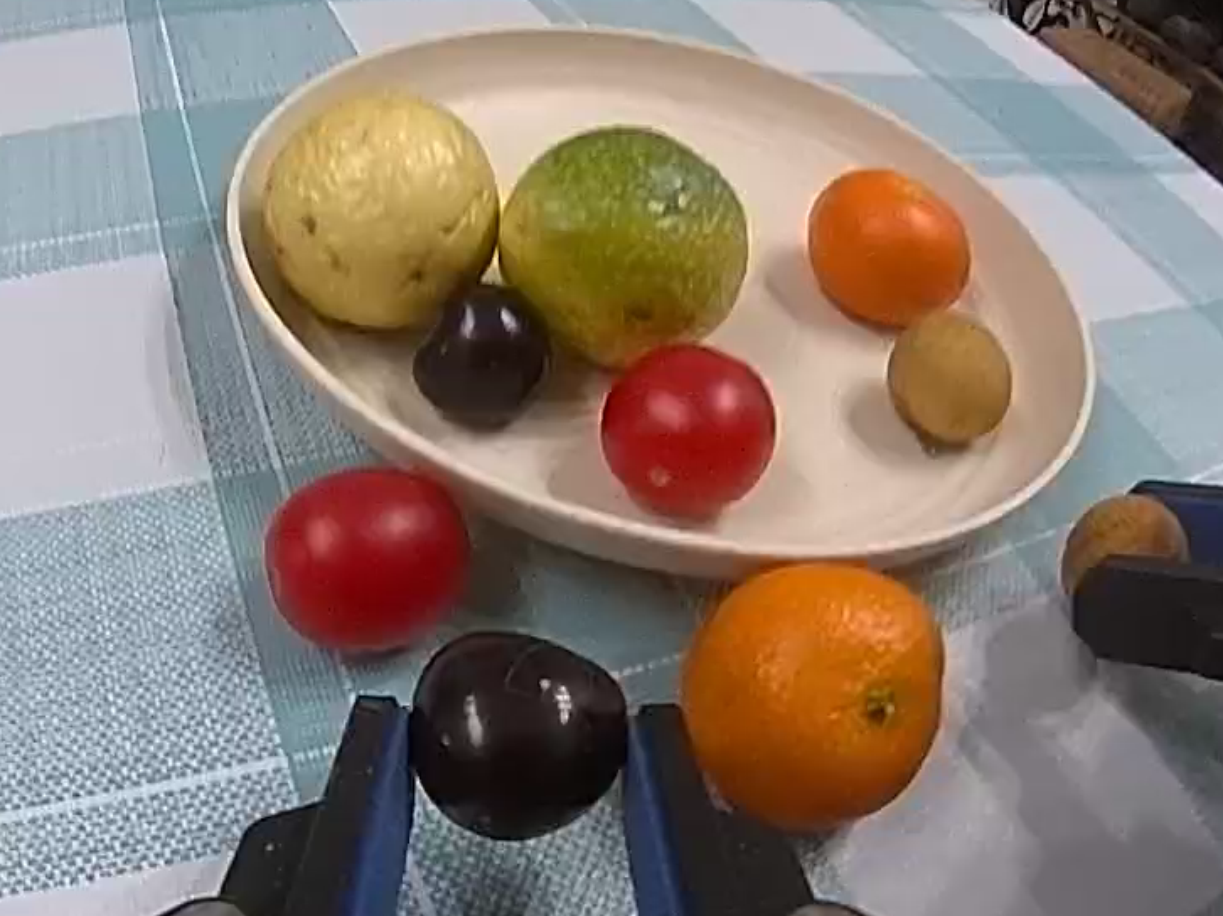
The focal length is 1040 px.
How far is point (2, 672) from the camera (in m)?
0.15
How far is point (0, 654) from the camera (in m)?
0.15
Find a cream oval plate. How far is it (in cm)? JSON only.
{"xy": [848, 484], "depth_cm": 20.4}
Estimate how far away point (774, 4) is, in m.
0.41
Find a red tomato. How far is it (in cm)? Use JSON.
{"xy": [689, 423], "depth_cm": 17.3}
